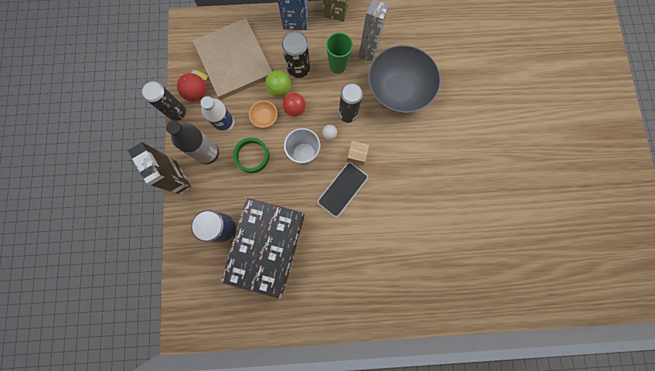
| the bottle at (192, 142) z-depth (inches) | 29 |
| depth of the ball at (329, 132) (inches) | 34 |
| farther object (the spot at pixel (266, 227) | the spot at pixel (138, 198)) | spot at pixel (138, 198) |
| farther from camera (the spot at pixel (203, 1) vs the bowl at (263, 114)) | spot at pixel (203, 1) |
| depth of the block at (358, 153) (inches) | 33 |
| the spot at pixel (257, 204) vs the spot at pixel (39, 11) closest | spot at pixel (257, 204) |
